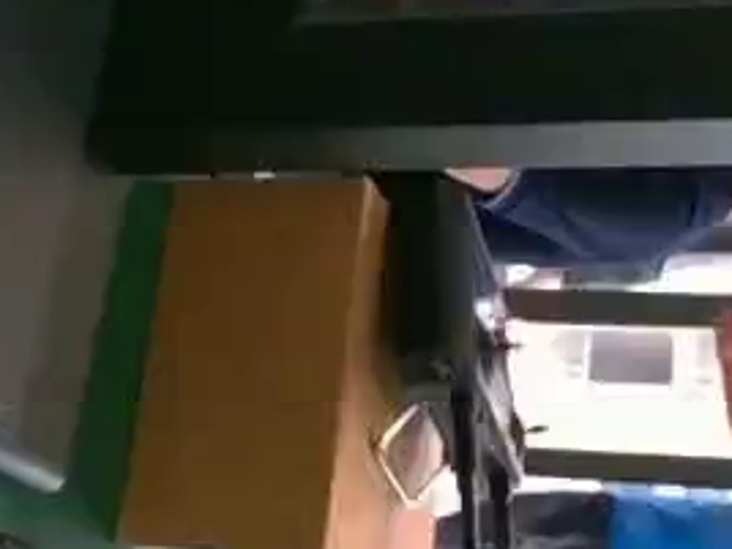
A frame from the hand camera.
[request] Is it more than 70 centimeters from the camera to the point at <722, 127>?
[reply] No
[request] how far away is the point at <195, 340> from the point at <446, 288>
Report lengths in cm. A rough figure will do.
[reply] 14
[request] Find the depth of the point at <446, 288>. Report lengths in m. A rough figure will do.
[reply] 0.63
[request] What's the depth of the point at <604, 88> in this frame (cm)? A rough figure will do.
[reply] 46
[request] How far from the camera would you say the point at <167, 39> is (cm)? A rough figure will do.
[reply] 52
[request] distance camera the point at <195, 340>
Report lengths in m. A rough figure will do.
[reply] 0.62
